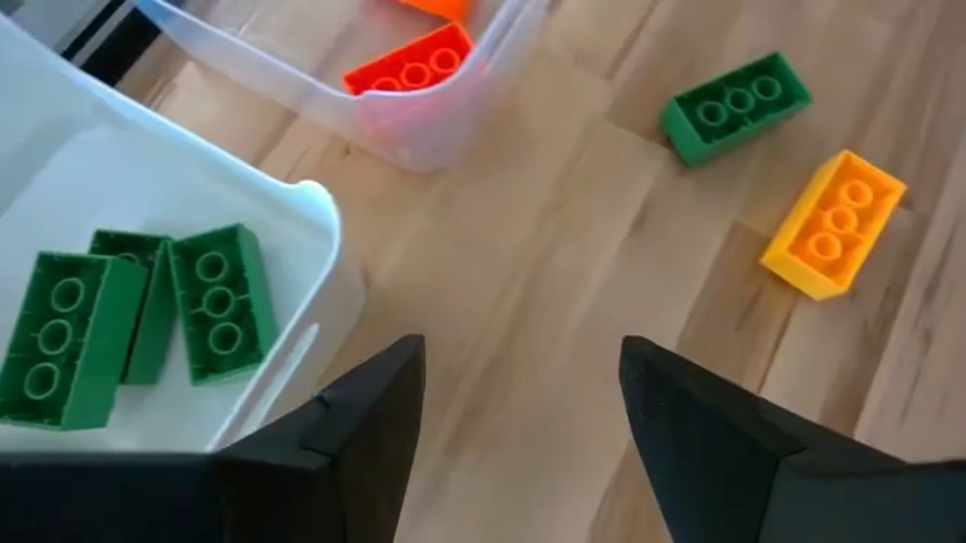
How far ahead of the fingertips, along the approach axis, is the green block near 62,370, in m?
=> ~0.060 m
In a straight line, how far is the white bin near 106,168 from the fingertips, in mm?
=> ~256 mm
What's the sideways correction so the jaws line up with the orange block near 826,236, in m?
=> 0.144 m right
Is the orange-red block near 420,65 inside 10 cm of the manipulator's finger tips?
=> no
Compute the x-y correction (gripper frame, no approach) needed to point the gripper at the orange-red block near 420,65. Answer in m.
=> 0.043 m left / 0.071 m up
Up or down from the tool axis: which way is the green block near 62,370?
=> down
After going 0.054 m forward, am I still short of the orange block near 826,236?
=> yes
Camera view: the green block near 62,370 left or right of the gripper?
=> left
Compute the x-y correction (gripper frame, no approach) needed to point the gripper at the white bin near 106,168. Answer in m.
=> 0.204 m left / 0.023 m up
